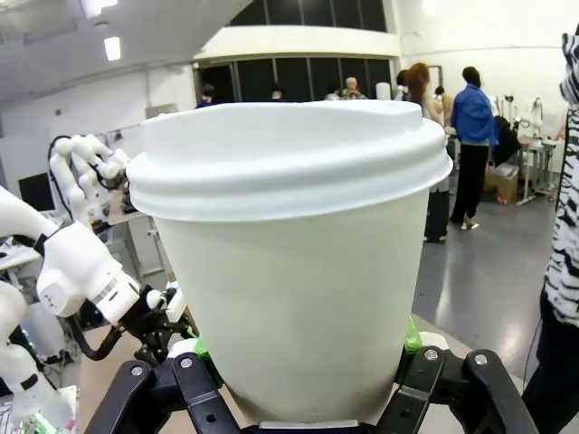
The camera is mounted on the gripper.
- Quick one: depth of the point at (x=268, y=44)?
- 569.5 centimeters
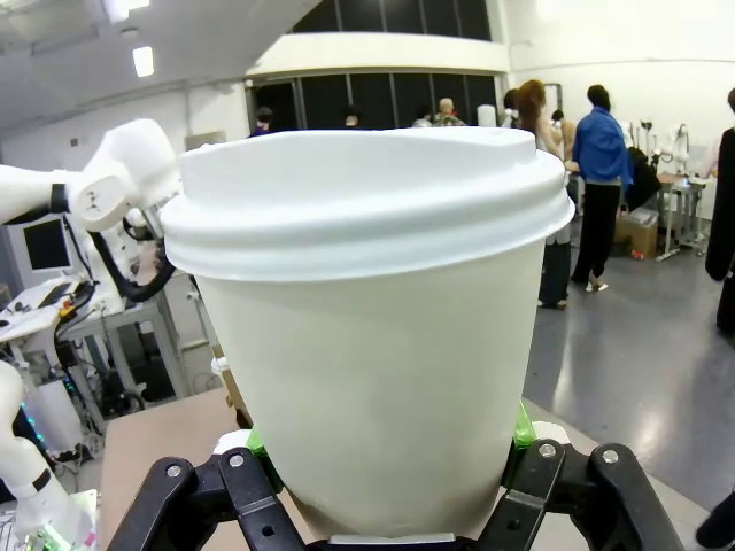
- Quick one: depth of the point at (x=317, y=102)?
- 579.0 centimeters
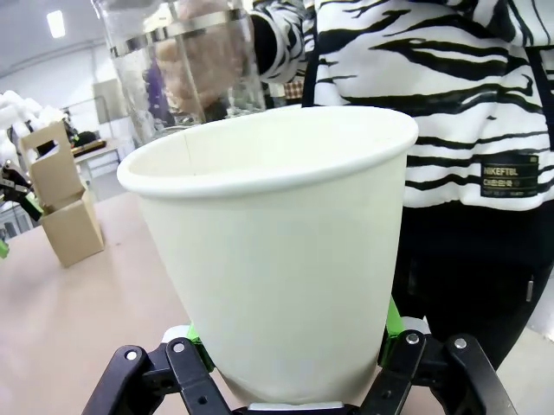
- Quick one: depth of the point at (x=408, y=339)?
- 9.2 centimeters
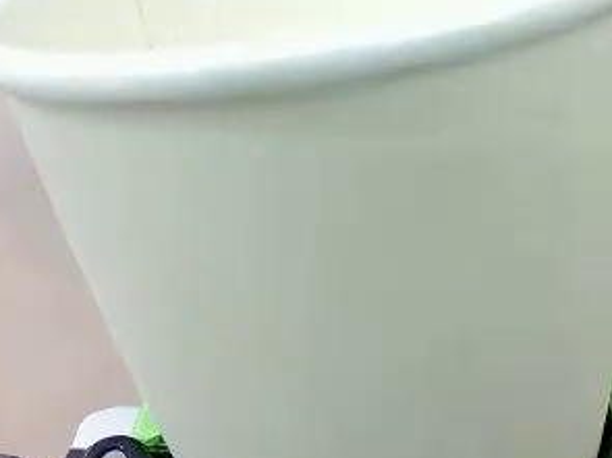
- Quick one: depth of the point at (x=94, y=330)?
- 35.4 centimeters
